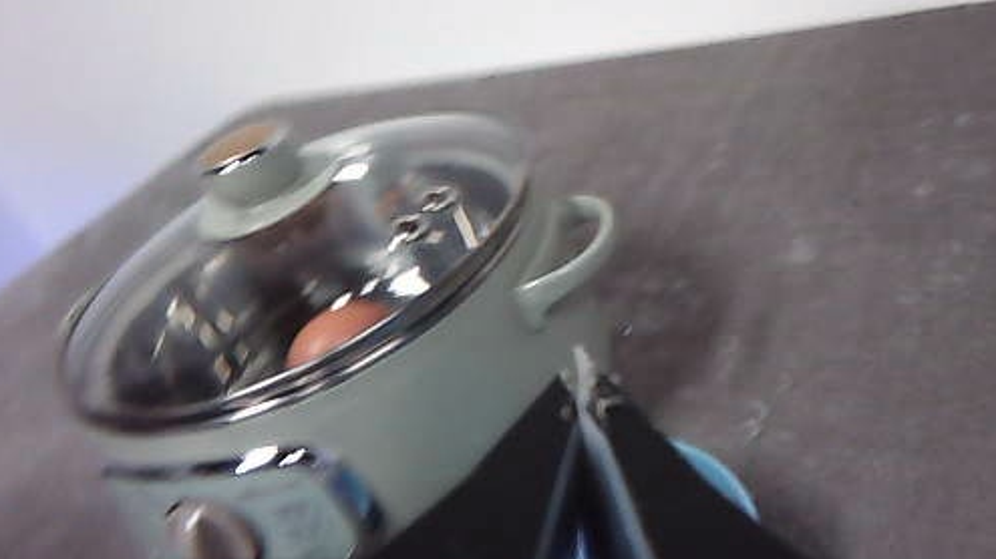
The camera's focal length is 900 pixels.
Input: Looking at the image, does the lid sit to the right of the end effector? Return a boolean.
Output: False
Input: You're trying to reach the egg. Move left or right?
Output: Left
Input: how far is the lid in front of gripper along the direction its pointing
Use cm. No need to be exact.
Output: Around 37 cm
